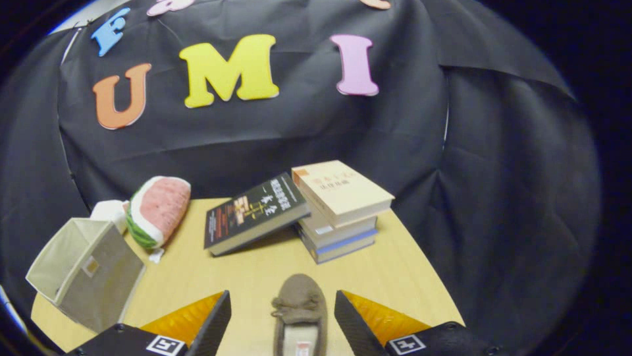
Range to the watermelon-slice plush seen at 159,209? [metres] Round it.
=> 0.44 metres.
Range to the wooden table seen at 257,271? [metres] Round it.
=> 0.40 metres.
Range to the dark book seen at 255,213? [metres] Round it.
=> 0.47 metres.
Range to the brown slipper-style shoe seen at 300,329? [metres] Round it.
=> 0.24 metres.
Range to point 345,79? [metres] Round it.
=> 0.71 metres.
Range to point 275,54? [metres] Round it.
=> 0.64 metres.
